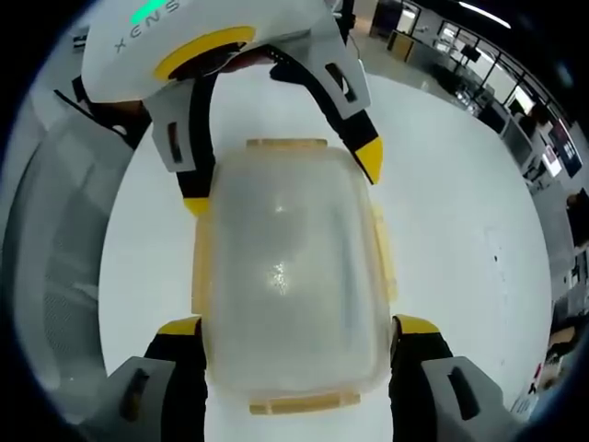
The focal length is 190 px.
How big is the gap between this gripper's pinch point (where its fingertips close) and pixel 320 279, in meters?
0.029

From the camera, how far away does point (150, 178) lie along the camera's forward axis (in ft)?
0.656

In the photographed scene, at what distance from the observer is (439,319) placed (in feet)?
0.524

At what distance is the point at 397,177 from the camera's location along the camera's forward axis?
22.8cm

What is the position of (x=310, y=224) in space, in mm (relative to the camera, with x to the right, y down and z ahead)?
(11, -2, 168)

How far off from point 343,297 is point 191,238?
0.505ft

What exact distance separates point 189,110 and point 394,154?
0.263 metres

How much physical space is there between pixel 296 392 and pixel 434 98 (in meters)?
0.731

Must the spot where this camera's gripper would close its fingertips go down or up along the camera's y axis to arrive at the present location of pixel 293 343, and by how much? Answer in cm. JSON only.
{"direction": "down", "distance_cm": 3.4}

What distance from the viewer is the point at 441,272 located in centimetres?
18.2

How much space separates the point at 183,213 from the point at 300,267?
13.8 cm

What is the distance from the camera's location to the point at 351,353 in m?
0.126

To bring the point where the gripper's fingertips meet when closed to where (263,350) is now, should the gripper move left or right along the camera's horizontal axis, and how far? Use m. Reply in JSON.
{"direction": "left", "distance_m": 0.037}

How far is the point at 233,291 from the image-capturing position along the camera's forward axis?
14.2cm

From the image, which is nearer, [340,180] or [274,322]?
[274,322]

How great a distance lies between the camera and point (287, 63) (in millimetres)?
79

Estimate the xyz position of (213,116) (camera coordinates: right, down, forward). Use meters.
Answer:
(-0.131, -0.173, 0.251)

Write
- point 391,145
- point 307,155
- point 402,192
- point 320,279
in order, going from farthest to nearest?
point 391,145, point 402,192, point 307,155, point 320,279

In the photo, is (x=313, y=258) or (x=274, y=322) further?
(x=313, y=258)

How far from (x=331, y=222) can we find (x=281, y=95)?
0.845 feet

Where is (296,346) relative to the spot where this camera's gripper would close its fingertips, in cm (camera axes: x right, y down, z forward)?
(-1.2, 3.6, 0.1)

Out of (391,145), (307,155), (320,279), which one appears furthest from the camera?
(391,145)

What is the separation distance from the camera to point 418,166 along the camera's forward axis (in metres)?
0.243

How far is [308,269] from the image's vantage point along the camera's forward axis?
0.510ft

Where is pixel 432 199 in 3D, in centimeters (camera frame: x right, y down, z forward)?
(18.6, -3.7, 22.1)

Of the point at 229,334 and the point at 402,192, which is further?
the point at 402,192

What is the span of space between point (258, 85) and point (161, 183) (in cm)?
25.6
